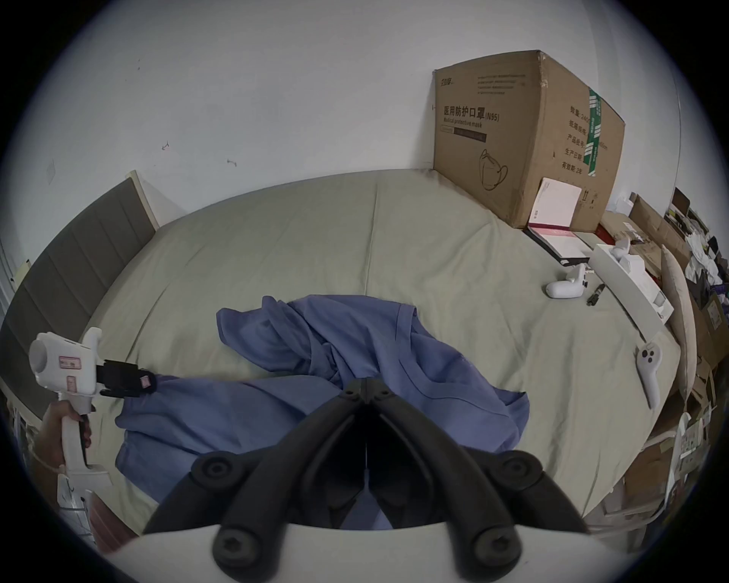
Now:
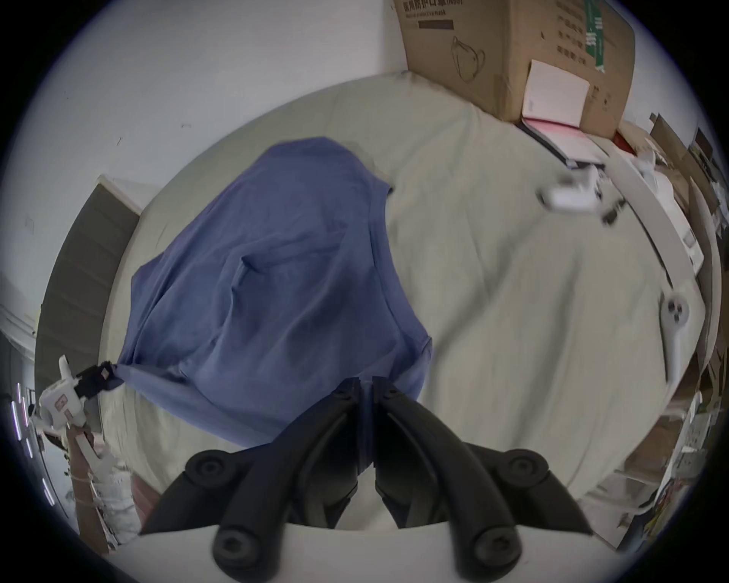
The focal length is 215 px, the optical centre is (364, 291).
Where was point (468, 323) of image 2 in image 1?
[510, 377]
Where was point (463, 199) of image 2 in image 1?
[496, 292]
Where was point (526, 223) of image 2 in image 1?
[537, 309]
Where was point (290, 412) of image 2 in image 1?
hidden
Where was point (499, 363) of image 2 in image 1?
[533, 403]
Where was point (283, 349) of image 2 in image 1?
hidden
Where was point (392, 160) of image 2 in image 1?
[440, 255]
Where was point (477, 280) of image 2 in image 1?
[512, 349]
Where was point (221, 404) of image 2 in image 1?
hidden
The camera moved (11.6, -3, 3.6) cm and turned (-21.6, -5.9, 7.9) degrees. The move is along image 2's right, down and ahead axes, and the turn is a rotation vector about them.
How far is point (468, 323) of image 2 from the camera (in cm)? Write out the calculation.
Match in image 1: (510, 377)
Lens distortion: too large to triangulate
Depth by eye: about 17.3 cm
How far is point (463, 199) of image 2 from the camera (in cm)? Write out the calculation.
Match in image 1: (496, 292)
Lens distortion: too large to triangulate
Depth by eye: about 22.3 cm
